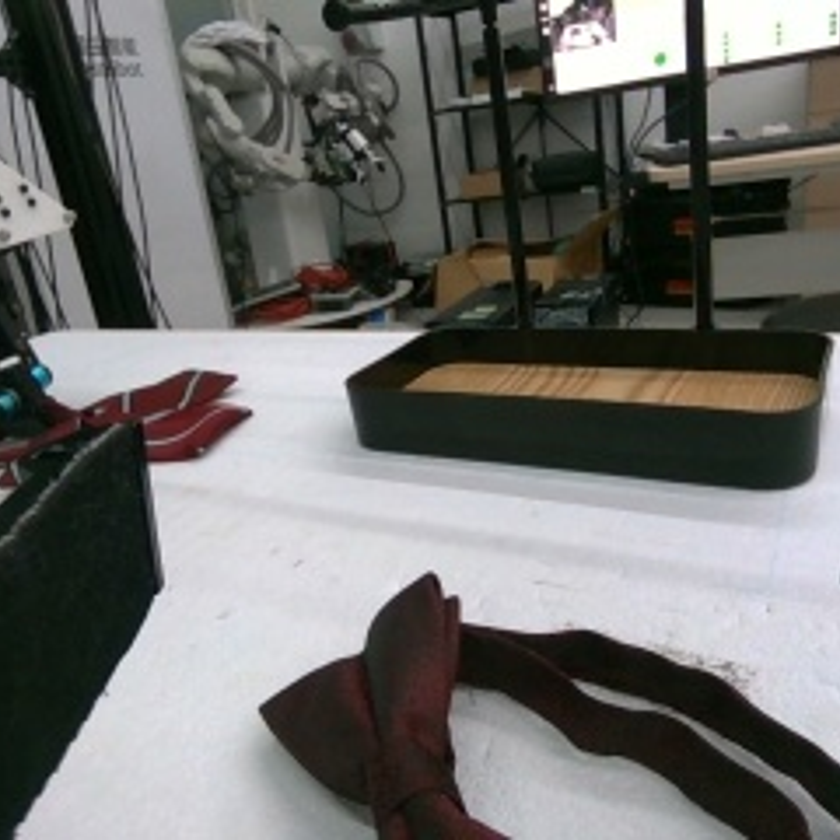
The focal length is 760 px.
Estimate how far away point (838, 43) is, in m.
1.527
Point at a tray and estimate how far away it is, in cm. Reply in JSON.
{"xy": [722, 411], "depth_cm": 26.0}
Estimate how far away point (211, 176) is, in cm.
291.3
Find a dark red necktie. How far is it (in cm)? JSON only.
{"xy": [355, 719], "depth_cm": 15.8}
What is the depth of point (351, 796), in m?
0.157
